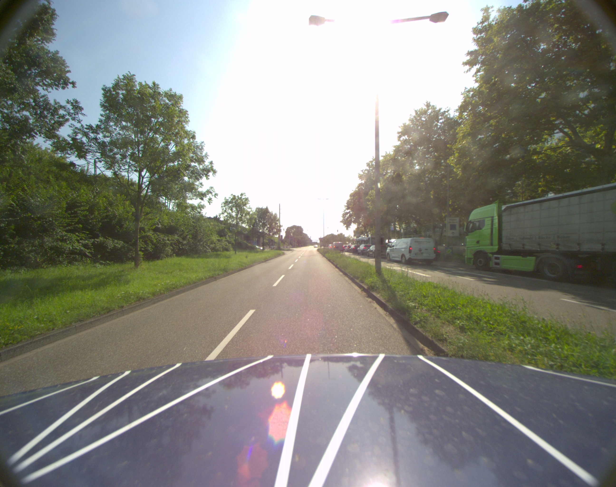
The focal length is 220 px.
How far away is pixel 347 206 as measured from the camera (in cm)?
5582

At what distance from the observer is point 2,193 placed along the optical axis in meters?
9.03

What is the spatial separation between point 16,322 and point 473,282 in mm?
13193

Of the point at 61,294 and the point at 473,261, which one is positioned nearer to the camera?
the point at 61,294

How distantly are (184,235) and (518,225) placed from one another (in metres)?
22.2

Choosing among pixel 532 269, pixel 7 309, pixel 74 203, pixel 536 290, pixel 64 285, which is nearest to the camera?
pixel 7 309

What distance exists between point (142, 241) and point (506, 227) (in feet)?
67.3

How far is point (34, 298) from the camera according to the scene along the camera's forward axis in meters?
5.93

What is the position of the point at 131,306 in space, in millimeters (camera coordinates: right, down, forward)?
(-4699, 1597, 5707)

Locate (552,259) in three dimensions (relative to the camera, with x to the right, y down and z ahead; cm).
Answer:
(980, 52, 871)

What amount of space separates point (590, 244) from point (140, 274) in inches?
713

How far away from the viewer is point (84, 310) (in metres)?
4.87

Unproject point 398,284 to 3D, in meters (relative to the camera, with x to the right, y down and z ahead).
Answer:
(2.76, 1.20, 6.71)

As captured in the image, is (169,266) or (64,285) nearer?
(64,285)

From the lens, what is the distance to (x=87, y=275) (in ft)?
31.7

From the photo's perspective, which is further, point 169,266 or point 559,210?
point 169,266

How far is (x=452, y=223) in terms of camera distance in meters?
21.4

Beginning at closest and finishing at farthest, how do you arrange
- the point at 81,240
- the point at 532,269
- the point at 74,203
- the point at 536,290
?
1. the point at 536,290
2. the point at 532,269
3. the point at 81,240
4. the point at 74,203

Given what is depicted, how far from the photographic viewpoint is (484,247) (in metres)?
12.2

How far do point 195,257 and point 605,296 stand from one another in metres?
22.4

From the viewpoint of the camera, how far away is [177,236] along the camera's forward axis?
58.8 ft

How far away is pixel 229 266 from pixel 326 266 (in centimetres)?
664

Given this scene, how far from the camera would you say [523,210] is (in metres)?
9.93
